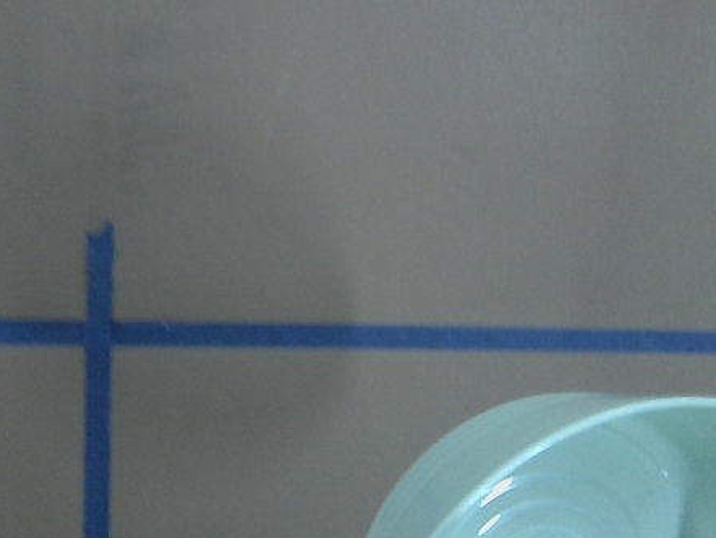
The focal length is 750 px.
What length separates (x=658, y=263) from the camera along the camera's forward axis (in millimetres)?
366

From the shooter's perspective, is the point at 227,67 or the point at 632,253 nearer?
the point at 227,67

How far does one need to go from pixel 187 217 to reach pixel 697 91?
249mm

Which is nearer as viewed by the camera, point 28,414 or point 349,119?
point 28,414

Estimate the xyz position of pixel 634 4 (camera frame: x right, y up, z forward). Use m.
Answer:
(0.130, 0.126, 0.368)

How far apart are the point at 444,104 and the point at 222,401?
16.9cm

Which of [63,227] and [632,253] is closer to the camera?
[63,227]

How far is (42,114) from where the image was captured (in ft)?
1.063

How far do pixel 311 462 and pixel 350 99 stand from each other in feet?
0.543

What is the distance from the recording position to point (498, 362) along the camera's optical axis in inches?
13.87

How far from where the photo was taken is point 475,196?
0.355m

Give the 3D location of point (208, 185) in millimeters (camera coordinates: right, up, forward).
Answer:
(-67, 38, 336)

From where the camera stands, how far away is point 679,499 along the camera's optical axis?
211 mm

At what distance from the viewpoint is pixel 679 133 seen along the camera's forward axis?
1.215 feet

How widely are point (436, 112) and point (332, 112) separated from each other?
48mm

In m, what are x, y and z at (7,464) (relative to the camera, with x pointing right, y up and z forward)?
(-0.150, -0.084, 0.313)

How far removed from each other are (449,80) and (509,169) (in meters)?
0.050

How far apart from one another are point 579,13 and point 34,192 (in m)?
0.263

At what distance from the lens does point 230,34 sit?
0.337 m

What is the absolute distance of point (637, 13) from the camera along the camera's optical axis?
0.367 metres

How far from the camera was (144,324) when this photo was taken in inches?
12.83
